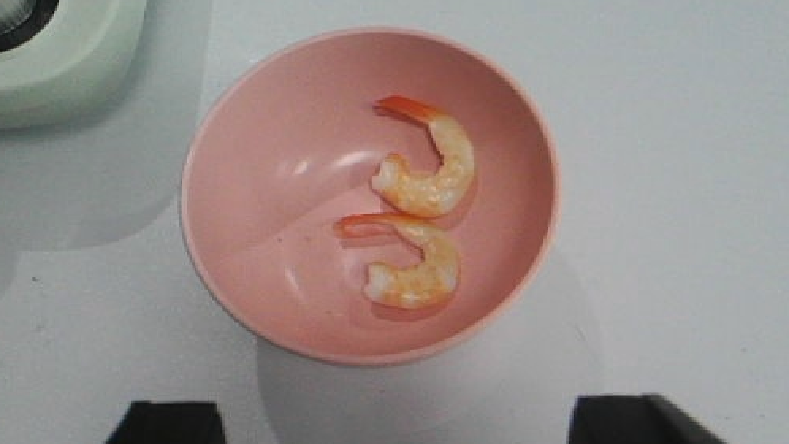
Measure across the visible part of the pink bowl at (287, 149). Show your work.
Physical span ≈ 13.1 cm
Edge pixels: (182, 196), (558, 196)
Span in pixels = 558 - 182 = 376 px
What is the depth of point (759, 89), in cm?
35.3
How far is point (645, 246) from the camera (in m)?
0.324
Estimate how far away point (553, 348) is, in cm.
30.9
